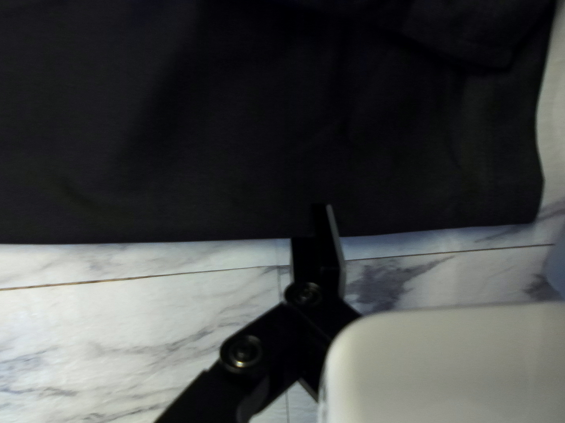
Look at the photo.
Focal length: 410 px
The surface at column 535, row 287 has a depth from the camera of 221 mm.
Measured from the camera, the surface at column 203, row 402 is 87 mm away.
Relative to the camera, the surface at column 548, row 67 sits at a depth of 191 mm.
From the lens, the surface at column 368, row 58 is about 182 mm away.
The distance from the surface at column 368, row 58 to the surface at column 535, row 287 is 149 mm.
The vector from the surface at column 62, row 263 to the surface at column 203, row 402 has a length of 148 mm.
